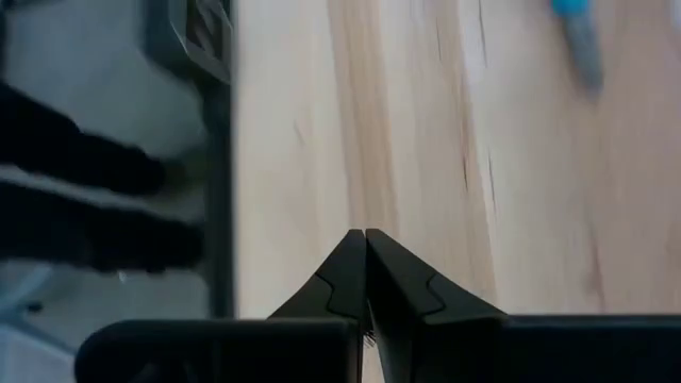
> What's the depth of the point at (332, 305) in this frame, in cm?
6.3
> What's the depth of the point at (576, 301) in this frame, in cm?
16.0
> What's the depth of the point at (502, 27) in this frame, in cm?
18.6
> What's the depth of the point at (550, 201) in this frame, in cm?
16.9
